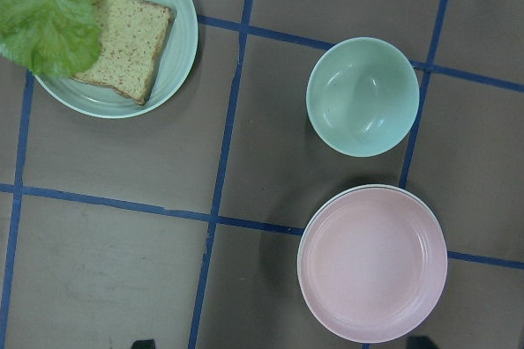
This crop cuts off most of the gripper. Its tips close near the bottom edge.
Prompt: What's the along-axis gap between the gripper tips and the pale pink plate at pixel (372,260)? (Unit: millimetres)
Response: The pale pink plate at pixel (372,260): 391 mm.

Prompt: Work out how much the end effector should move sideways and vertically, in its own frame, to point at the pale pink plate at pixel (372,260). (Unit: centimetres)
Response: Shift 15.5 cm to the right and 6.8 cm down.

